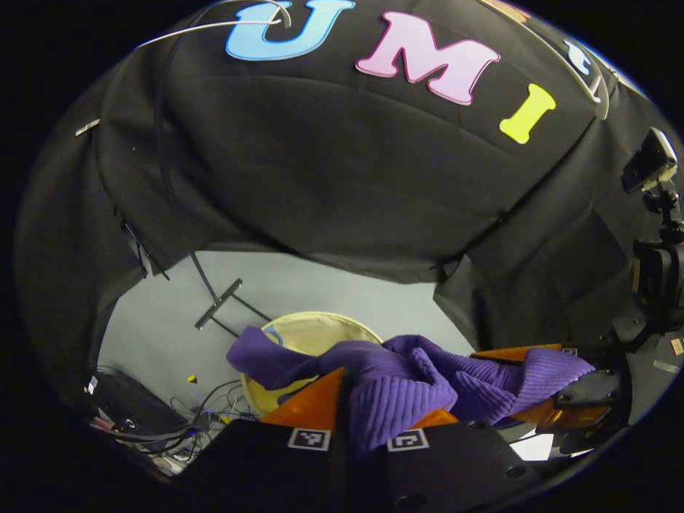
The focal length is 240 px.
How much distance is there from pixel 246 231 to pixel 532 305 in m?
1.16

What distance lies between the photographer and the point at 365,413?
0.07m

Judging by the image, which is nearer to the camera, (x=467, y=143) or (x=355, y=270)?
(x=467, y=143)

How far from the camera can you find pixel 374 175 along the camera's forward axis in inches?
26.57

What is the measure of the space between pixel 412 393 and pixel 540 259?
95.4 cm

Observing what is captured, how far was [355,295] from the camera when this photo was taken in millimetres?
896

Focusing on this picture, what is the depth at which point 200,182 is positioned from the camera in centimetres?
65.6

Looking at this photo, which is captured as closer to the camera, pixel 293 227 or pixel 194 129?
pixel 194 129

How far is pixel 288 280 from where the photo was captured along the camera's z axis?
0.89 metres

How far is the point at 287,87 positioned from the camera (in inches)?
17.04

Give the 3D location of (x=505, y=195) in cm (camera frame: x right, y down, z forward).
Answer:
(62.3, -27.4, 70.9)

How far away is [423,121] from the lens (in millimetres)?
518

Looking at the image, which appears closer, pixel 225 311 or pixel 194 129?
pixel 194 129

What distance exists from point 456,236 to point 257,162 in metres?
0.80

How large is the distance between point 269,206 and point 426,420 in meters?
0.79

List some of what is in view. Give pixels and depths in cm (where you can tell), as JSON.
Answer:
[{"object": "dark box", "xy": [127, 402]}, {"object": "mount", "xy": [651, 165]}, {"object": "black cloth wall", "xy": [347, 175], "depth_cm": 67.5}]

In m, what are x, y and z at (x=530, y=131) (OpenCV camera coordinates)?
(0.619, -0.489, 0.480)

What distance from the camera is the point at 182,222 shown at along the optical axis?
77.6cm
